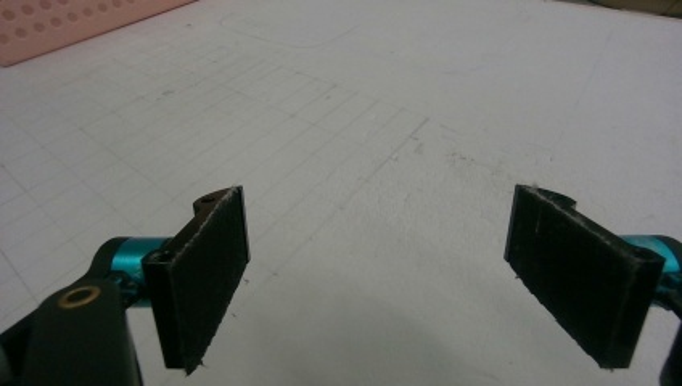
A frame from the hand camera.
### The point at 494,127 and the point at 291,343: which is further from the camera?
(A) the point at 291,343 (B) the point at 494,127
B

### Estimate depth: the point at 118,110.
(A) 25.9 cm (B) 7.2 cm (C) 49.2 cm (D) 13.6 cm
A

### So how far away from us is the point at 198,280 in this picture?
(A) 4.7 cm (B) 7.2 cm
B

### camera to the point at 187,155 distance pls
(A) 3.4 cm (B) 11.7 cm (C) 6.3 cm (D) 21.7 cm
D

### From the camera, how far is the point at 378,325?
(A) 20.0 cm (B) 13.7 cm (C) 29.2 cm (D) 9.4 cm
B

